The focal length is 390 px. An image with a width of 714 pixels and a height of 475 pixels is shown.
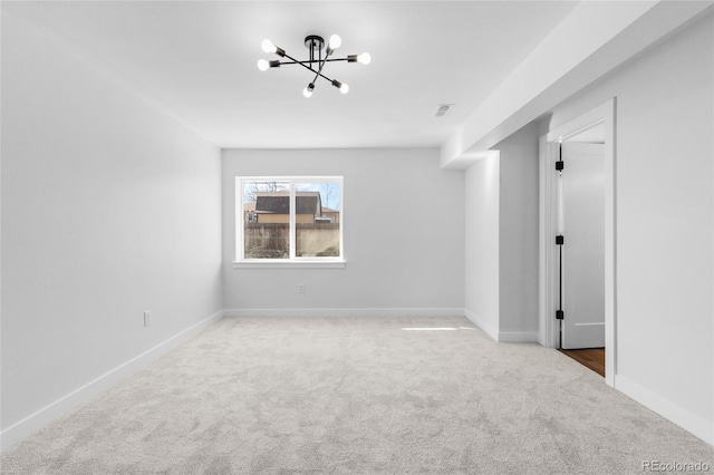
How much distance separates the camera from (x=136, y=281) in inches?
132

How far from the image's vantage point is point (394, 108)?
148 inches

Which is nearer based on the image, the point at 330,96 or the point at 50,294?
the point at 50,294

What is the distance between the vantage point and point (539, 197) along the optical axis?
407 centimetres

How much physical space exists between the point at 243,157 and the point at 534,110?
12.9ft

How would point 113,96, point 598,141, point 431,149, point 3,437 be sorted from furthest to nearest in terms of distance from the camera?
point 431,149 → point 598,141 → point 113,96 → point 3,437

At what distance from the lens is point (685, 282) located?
2184mm

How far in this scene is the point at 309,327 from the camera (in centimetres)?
482

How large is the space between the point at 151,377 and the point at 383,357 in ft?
6.49

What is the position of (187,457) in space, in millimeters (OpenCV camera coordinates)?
(-861, 1122, 1965)

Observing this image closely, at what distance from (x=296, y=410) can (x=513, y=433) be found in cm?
132

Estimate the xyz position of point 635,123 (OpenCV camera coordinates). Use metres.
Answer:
(1.85, -0.76, 2.56)

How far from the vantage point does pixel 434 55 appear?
267cm

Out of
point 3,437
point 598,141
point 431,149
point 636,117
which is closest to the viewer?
point 3,437

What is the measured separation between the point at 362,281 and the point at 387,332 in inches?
44.3

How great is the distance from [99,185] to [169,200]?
1.05 meters

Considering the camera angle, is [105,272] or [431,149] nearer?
[105,272]

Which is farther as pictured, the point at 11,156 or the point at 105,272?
the point at 105,272

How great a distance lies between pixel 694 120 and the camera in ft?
7.00

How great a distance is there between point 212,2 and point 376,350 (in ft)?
10.2

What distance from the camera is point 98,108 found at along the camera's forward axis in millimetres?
2879

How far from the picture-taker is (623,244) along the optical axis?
2662 mm

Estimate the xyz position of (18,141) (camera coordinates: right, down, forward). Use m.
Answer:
(-1.93, -0.55, 2.20)
